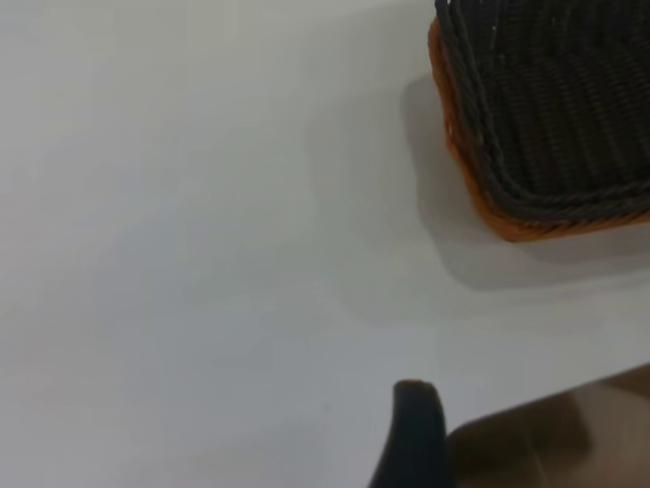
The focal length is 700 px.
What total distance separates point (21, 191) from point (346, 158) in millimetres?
266

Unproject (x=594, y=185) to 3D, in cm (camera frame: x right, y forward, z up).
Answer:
(21.0, 54.6, 4.6)

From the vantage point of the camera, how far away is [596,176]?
0.549 meters

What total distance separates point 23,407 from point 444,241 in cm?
33.9

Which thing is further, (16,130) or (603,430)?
(603,430)

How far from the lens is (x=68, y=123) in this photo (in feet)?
1.988

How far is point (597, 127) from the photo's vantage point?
565 mm

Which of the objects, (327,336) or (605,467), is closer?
(327,336)

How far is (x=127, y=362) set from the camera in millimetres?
527

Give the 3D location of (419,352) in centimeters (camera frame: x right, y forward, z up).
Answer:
(7.1, 52.5, -8.2)

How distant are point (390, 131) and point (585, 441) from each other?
850 millimetres

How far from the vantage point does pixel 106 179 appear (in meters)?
0.586

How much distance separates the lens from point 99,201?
57.8cm

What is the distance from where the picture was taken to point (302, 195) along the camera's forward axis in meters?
0.578

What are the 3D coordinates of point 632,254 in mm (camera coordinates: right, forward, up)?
(243, 554, -9)

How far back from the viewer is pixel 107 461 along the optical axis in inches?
19.70

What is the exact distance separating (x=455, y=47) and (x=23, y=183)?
361mm

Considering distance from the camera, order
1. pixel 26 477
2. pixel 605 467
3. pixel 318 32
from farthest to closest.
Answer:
pixel 605 467, pixel 318 32, pixel 26 477

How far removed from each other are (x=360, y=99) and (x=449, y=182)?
109 millimetres

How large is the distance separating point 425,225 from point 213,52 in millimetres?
247

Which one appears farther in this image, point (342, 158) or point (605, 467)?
point (605, 467)

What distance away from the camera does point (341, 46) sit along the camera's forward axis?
2.079ft

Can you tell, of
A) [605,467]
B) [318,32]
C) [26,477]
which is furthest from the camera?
[605,467]
